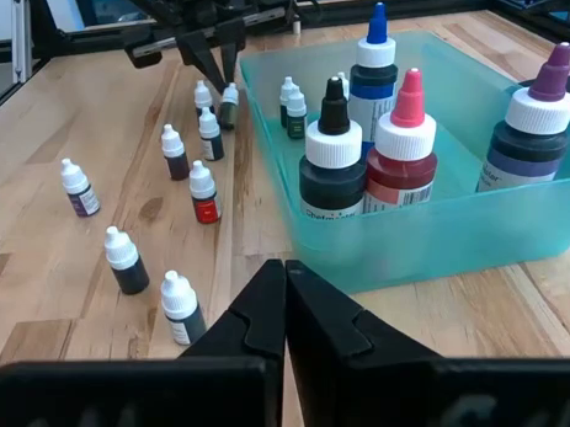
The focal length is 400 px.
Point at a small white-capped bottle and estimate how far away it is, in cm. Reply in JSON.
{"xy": [76, 185], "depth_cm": 30.4}
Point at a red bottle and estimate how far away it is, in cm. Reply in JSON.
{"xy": [403, 158], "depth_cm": 19.7}
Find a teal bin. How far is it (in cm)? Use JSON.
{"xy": [465, 231], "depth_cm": 20.7}
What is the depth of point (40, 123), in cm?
47.1
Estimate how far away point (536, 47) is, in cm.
49.2
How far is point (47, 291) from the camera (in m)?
0.261
